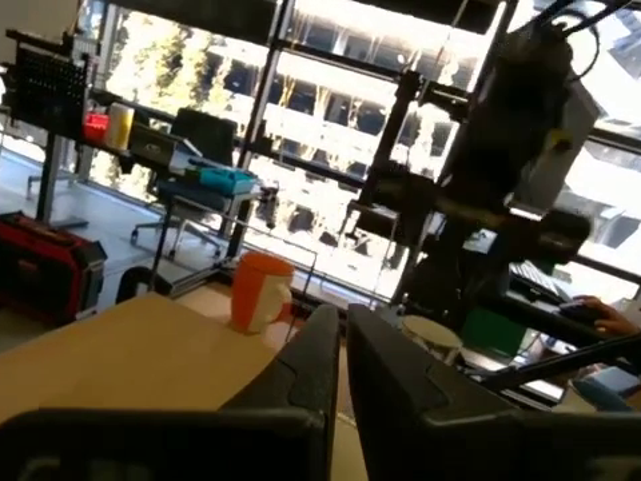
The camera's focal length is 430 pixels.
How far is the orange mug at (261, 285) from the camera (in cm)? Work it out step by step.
True size ≈ 11.8 cm
Endpoints: (258, 332), (264, 253)
Size in pixels = √((264 - 258)² + (332 - 253)²) = 79 px
Distance from the camera = focal length · true size / size in pixels = 430 · 11.8 / 79 = 64.2 cm
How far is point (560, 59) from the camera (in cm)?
33.9
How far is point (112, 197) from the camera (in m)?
3.869
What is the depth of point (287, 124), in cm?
344.2
